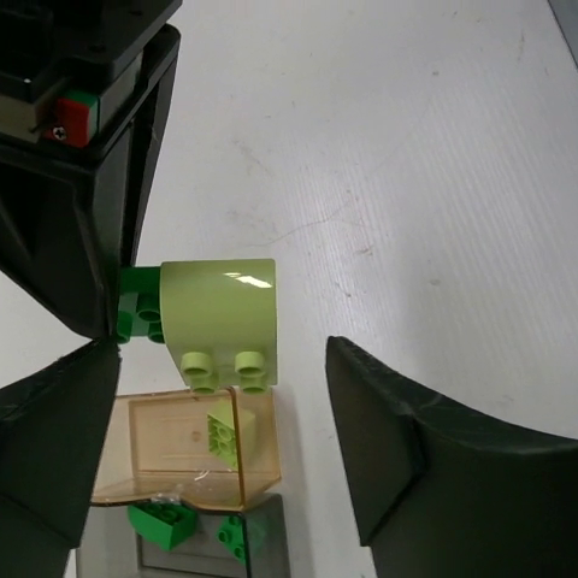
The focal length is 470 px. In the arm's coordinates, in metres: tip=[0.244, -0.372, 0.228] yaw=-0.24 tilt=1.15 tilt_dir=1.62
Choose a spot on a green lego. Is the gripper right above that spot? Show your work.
Green lego: at (165, 524)
Spot straight below the gripper: (218, 347)
Error right in the picture ≈ -0.170 m
Error up in the picture ≈ -0.122 m
Picture right, in the arm's axes = (cos(yaw), sin(yaw)) = (cos(-0.24), sin(-0.24)) = (0.971, -0.238)
Picture up, in the arm's axes = (-sin(yaw), cos(yaw)) = (0.238, 0.971)
Move = error right × picture right + error up × picture up = -0.170 × (0.971, -0.238) + (-0.122) × (0.238, 0.971) = (-0.194, -0.078) m
Goal = tip + move = (0.244, -0.372) + (-0.194, -0.078) = (0.050, -0.450) m
Distance to move = √((-0.194)² + (-0.078)²) = 0.209 m
Lined up (within 0.02 m)? 0.209 ≥ 0.02, so no
